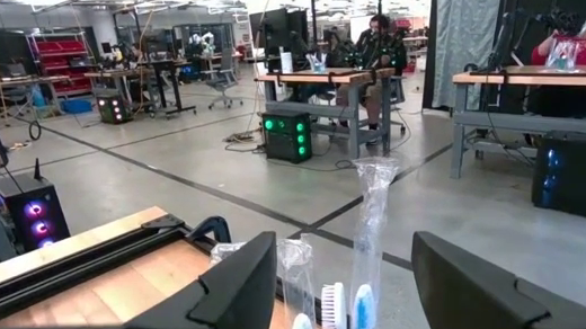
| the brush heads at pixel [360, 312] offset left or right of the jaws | 1.6 centimetres to the right |
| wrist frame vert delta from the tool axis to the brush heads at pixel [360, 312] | 9.3 centimetres down |
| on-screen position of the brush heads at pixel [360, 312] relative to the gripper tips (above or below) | below |
